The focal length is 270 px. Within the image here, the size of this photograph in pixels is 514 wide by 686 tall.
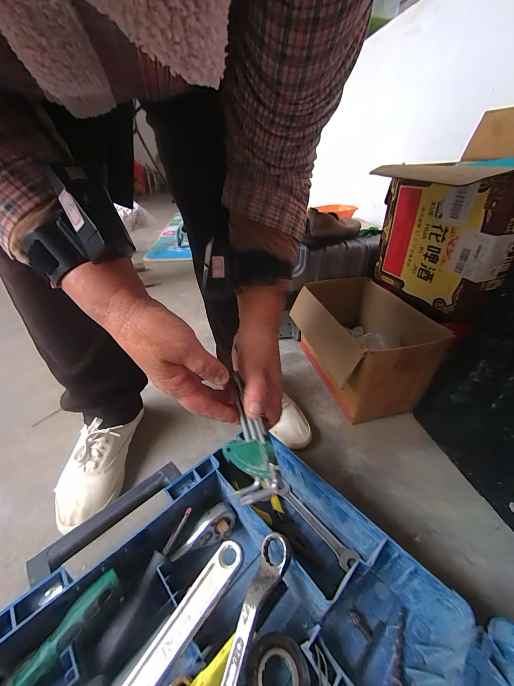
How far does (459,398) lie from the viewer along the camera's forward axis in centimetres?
47.3

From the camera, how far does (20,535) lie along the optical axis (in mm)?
382

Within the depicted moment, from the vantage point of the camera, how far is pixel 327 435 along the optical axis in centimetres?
53.3

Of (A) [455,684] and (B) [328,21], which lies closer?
(B) [328,21]

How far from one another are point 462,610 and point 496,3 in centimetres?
101.7

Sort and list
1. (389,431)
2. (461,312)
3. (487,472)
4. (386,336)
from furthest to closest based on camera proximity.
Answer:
(386,336), (389,431), (461,312), (487,472)

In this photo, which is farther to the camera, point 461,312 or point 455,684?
point 461,312

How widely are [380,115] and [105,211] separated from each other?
104.6 centimetres

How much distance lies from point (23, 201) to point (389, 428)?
632 millimetres

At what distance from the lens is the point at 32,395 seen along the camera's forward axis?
610 millimetres

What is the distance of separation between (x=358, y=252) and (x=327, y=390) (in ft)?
1.206

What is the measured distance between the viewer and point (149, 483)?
1.232 ft

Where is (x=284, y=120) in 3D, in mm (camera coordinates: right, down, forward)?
(23, -187, 223)

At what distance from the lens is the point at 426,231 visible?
524mm

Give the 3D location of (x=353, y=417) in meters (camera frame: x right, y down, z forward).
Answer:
(0.199, 0.155, 0.549)

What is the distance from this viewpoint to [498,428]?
411 mm

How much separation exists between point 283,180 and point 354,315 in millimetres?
528

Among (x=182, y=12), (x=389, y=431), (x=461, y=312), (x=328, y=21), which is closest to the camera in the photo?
(x=182, y=12)

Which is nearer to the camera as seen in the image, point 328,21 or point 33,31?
point 33,31

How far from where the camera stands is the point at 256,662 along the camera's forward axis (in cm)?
27.1

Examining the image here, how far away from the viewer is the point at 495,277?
1.477 ft

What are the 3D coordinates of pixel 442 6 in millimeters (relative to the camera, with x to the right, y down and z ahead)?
(444, -807, 636)

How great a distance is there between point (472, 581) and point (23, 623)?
0.510 meters
